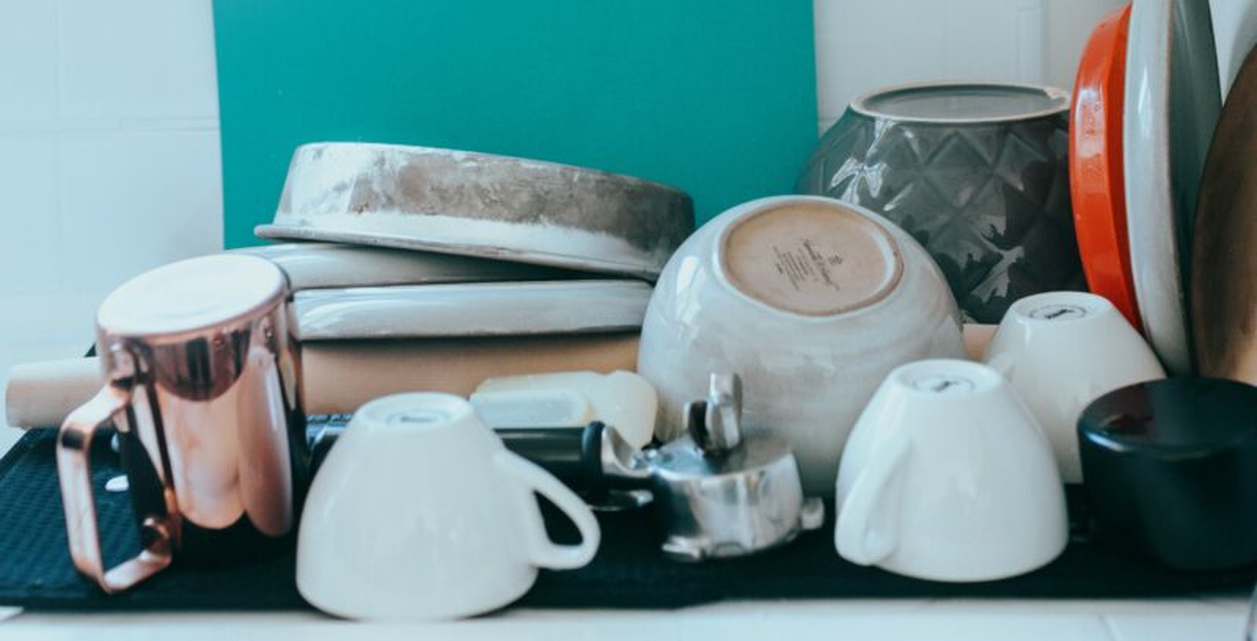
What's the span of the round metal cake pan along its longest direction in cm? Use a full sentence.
Measured end to end, the round metal cake pan is approximately 20.4 centimetres.
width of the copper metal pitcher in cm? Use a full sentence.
Edge to edge, the copper metal pitcher spans 13.3 centimetres.
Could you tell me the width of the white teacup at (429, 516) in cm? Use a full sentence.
The white teacup at (429, 516) measures 11.6 centimetres across.
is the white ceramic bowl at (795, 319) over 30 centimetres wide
no
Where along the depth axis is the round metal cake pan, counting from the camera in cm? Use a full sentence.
Relative to the camera, the round metal cake pan sits at a depth of 115.1 centimetres.
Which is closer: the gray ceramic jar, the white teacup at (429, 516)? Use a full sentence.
In the depth comparison of the gray ceramic jar and the white teacup at (429, 516), the closer one is the white teacup.
